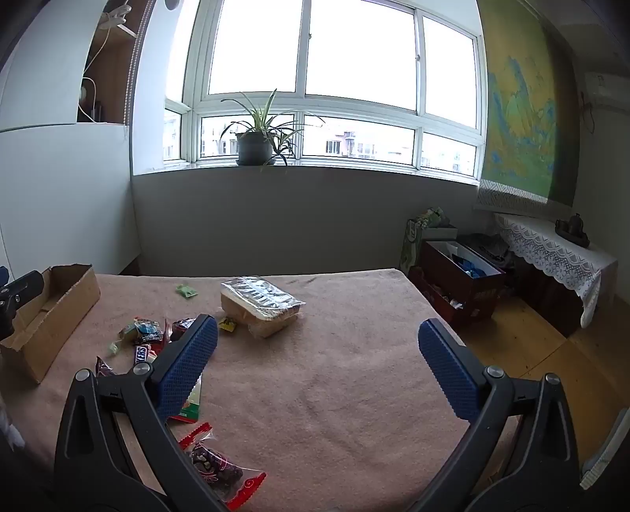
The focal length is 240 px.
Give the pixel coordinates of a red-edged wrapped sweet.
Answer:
[216,466]

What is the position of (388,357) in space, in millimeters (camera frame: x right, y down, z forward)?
(92, 140, 281)

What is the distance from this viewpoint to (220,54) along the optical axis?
1.15 meters

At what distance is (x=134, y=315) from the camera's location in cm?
31.0

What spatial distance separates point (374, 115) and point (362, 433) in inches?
69.01

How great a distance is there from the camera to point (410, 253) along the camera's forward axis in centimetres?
95.2

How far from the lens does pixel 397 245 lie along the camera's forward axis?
1.00 metres

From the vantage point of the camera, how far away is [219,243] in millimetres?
870

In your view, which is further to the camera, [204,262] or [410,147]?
[410,147]

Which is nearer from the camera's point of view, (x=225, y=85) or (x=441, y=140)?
(x=225, y=85)

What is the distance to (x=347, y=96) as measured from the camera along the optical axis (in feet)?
4.72

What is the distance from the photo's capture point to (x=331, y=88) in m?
1.40

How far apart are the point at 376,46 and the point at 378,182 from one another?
1324 millimetres

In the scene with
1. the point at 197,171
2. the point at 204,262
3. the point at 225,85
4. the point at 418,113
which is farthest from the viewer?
the point at 418,113

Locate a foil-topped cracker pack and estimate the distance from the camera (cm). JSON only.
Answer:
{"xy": [262, 301], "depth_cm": 32.7}

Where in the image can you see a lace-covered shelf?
(551, 244)

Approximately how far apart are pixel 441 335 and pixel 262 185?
818 millimetres

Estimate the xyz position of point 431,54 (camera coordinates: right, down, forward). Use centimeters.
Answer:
(92.4, -156.0, 131.4)

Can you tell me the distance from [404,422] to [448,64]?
7.598 ft

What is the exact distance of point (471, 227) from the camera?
40.38 inches
